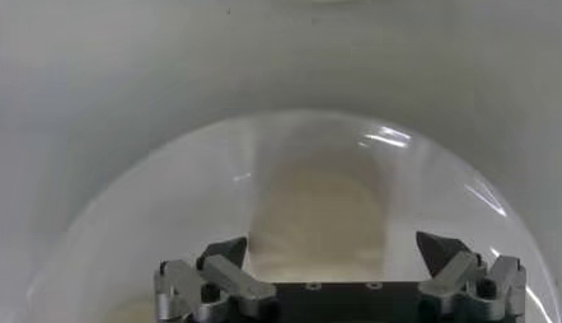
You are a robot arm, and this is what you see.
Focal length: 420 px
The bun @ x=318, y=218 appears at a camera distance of 24.6 centimeters.
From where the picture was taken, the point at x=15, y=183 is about 24.9 centimeters away.
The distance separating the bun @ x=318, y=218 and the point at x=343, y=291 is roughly 8.6 centimeters.
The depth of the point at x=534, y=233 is 26.0 centimeters.
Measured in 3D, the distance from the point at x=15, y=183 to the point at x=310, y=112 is 17.2 centimeters.
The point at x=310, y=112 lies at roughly 23.1 centimeters from the camera.
